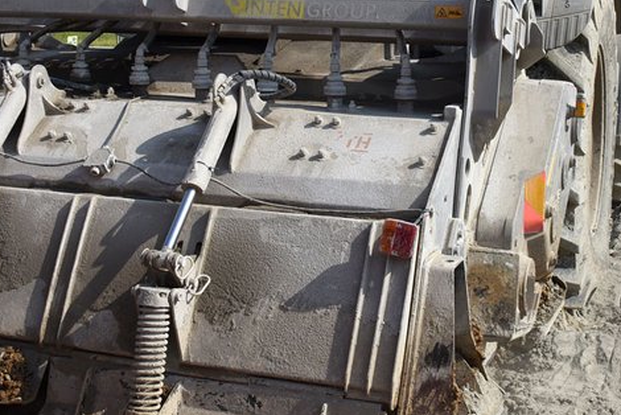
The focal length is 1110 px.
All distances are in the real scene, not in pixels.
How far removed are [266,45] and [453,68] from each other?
0.84 m

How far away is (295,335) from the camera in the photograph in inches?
140

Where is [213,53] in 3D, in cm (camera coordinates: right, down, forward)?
(-42, -67, 487)

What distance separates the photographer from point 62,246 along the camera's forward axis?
12.8ft

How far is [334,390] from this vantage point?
3.48m

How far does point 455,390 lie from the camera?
356 cm

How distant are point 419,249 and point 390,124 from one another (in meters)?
0.61

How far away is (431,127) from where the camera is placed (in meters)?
3.89

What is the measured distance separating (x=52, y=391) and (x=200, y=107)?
1.16 m

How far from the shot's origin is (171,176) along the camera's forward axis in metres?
3.93

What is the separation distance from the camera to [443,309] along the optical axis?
11.5ft

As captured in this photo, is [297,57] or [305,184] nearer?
[305,184]

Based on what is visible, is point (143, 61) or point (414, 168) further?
point (143, 61)

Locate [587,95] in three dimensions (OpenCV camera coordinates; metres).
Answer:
(1.45, -0.58, 5.72)

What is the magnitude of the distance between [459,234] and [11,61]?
7.36 ft

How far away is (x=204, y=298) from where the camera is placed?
3710 mm

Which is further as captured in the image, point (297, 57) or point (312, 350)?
point (297, 57)

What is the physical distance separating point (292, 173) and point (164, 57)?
1349mm

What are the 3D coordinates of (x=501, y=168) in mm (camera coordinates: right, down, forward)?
(733, -149, 4238)

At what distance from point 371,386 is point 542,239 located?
4.27 feet

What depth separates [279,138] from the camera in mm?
3999
